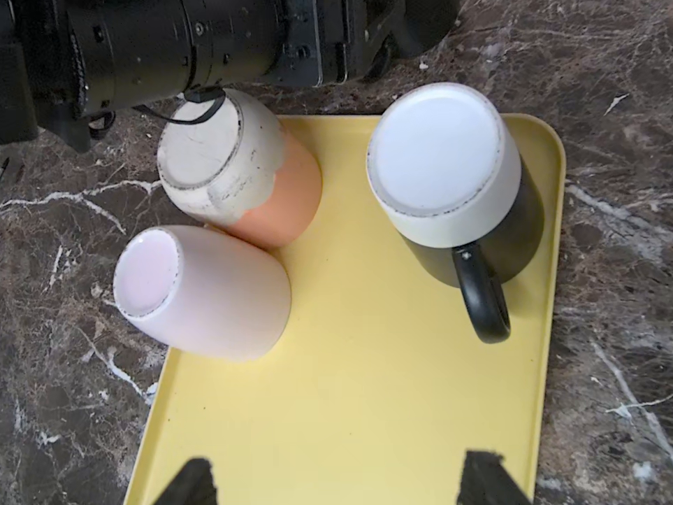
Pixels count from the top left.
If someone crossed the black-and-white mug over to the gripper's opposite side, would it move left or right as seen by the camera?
Left.
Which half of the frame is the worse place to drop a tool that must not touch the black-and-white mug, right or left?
Right.
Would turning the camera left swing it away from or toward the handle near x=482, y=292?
Away from.
